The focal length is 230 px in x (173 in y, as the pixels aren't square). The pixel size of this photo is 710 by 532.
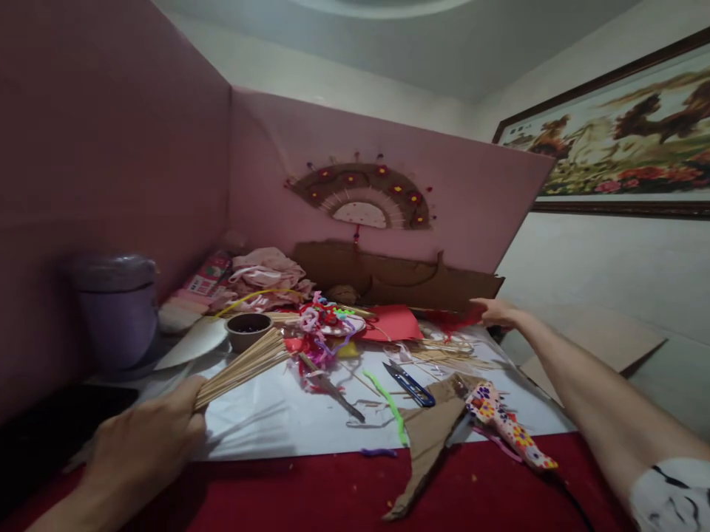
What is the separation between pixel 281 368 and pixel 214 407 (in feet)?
0.344

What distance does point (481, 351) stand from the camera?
20.48 inches

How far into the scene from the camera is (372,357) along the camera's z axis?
450 mm

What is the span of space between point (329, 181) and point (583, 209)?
153.3cm

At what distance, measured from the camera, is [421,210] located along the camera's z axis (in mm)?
598

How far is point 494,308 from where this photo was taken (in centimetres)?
44.1

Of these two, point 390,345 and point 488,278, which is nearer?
point 390,345

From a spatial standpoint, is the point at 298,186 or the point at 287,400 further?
the point at 298,186

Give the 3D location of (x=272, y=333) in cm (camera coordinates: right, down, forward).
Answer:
(-10.1, 11.1, 28.8)

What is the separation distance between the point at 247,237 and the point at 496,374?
699 millimetres

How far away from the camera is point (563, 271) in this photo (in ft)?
4.759

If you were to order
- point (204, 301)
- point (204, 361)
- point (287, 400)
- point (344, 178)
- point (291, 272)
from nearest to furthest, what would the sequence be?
point (287, 400), point (204, 361), point (204, 301), point (344, 178), point (291, 272)

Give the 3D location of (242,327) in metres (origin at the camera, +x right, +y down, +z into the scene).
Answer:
(-0.205, 0.149, 0.431)

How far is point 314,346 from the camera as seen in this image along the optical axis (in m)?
0.425

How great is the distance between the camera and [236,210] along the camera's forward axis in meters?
0.588

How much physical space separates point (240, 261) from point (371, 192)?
1.232 feet

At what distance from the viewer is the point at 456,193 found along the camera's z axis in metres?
0.583

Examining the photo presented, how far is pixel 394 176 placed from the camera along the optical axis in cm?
55.5

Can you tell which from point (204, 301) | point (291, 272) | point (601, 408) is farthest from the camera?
point (291, 272)

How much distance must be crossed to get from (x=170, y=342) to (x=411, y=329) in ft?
1.463

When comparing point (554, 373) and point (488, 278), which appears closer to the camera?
point (554, 373)

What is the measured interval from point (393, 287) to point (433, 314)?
0.470 ft

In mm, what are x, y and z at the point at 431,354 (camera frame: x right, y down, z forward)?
(162, 249, 482)
